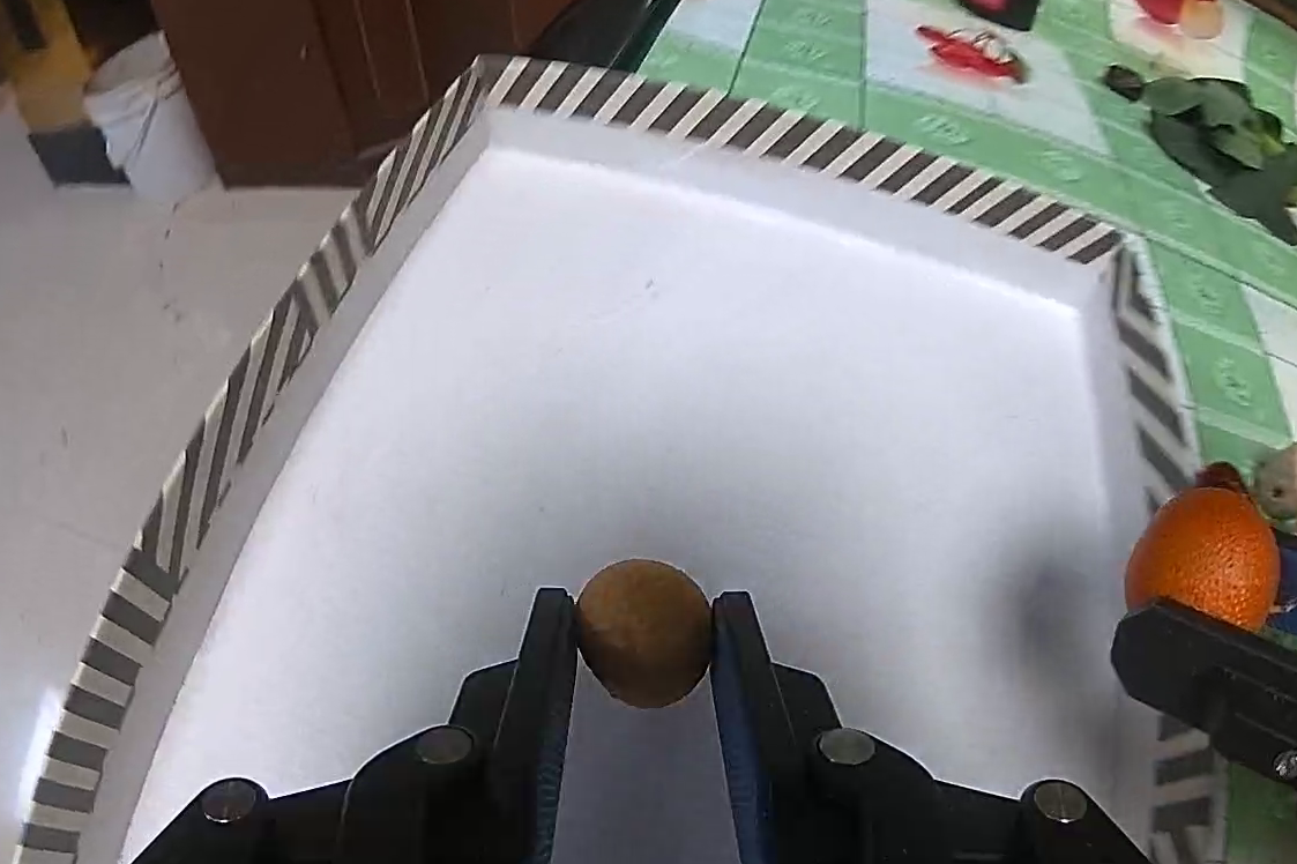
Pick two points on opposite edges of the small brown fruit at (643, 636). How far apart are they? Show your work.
True span ≈ 2.5 cm
Opposite edges: (643, 559), (643, 707)
Span in pixels = 707 - 559 = 148 px
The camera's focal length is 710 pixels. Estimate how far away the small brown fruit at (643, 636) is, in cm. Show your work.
Depth = focal length · true span / span in pixels = 710 · 2.5 / 148 = 12.0 cm
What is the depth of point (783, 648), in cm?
15.1
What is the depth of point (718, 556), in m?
0.162
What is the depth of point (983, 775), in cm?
13.6
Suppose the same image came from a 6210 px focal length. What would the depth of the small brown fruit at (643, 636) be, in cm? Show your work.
Depth = focal length · true span / span in pixels = 6210 · 2.5 / 148 = 104.9 cm
